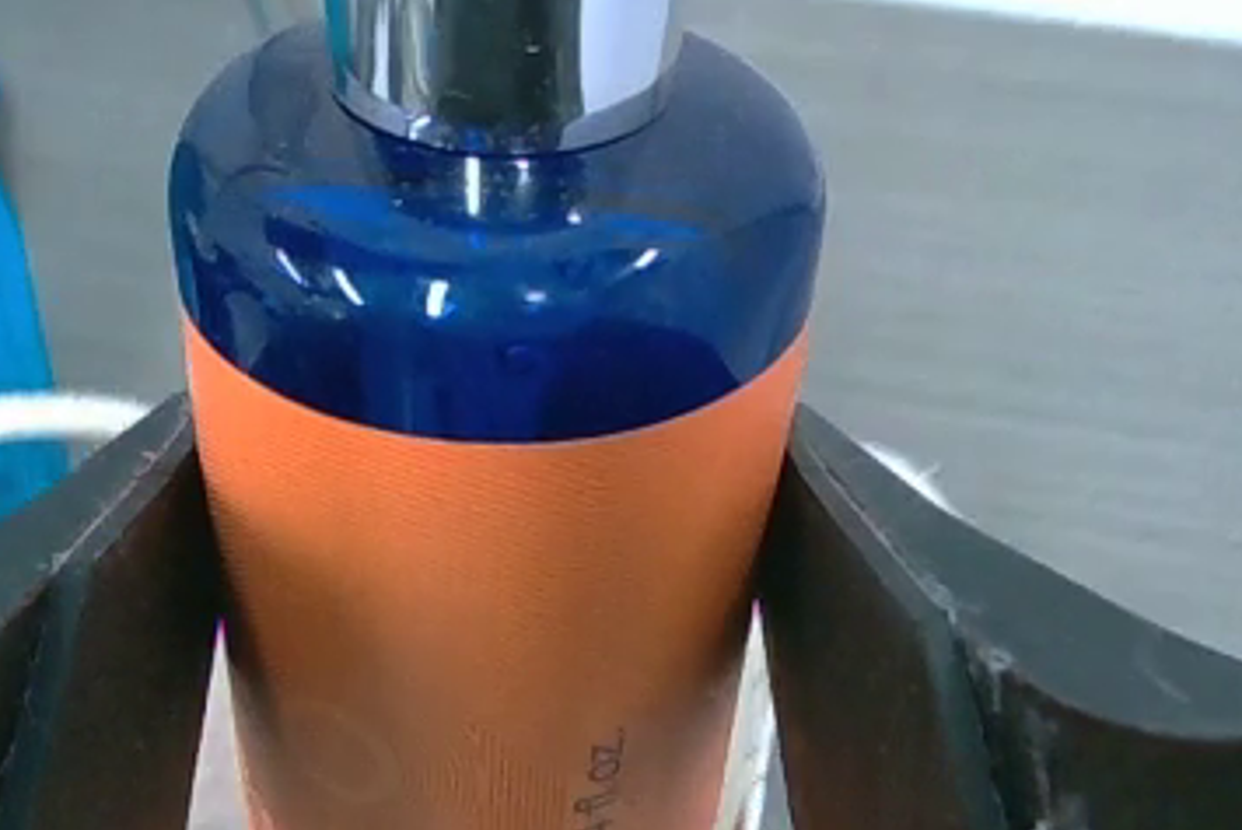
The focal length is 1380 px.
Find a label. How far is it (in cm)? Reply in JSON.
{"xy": [484, 635], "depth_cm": 11.2}
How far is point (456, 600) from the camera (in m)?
0.110
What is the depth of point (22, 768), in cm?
8.6
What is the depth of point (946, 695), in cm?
8.0
